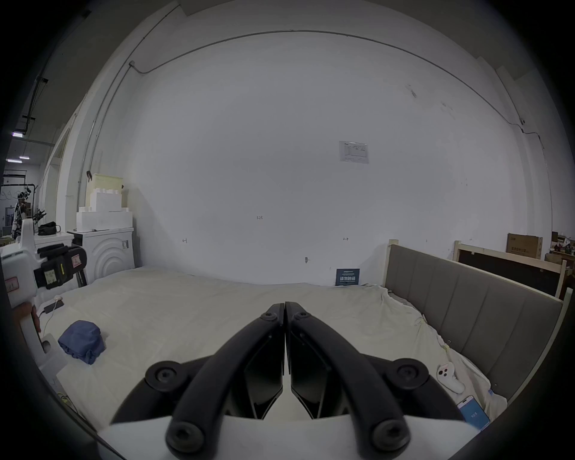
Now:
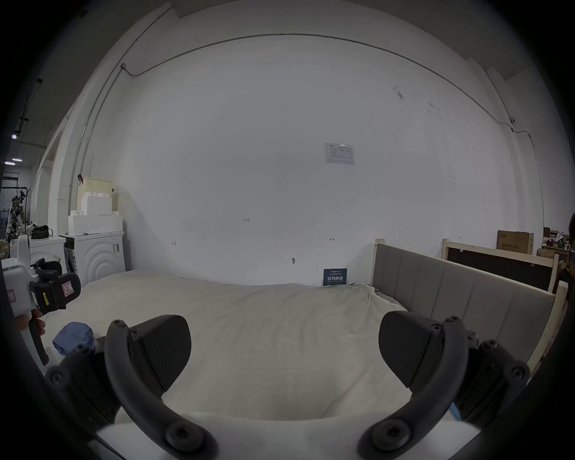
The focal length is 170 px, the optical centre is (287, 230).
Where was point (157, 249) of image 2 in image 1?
[170, 246]
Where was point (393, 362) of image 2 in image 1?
on the gripper
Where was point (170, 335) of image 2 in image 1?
on the gripper
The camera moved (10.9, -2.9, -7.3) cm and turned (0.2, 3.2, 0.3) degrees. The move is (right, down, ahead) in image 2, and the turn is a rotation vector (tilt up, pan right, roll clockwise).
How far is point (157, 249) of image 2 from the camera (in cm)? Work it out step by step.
Same point in image 1: (170, 246)
Lens distortion: too large to triangulate
Depth: about 120.4 cm
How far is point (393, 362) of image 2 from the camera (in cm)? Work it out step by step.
Same point in image 1: it moves with the camera, so can't triangulate
Depth: about 6.3 cm
